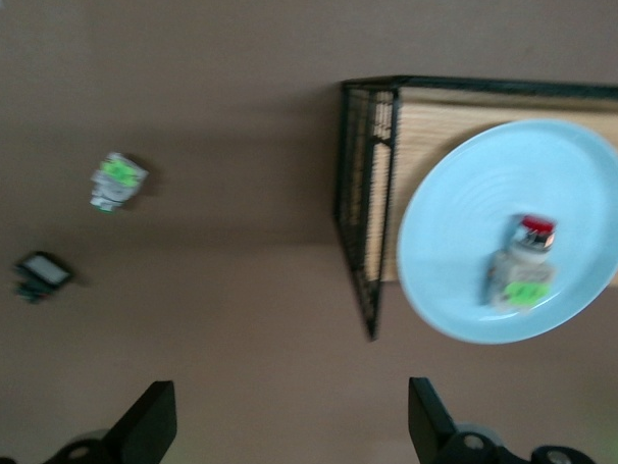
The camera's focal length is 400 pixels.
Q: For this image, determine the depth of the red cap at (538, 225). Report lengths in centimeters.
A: 29 centimeters
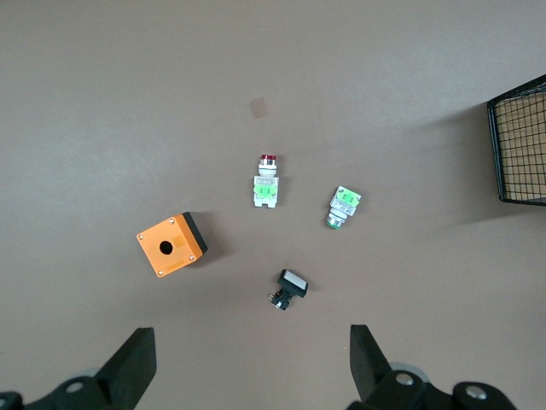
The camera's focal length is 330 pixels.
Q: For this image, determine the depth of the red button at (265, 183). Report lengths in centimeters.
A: 52 centimeters
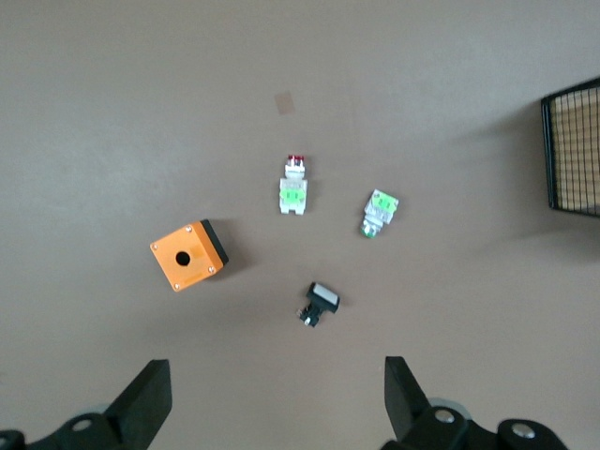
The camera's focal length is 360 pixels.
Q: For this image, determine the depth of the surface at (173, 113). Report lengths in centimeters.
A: 54 centimeters
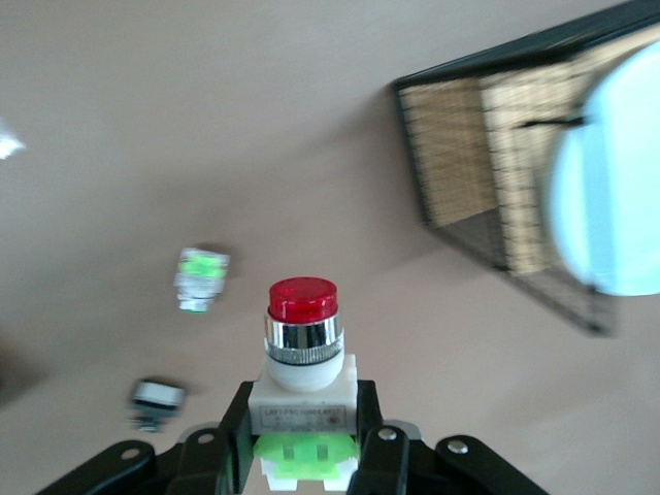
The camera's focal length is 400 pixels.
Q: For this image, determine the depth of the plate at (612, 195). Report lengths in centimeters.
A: 29 centimeters
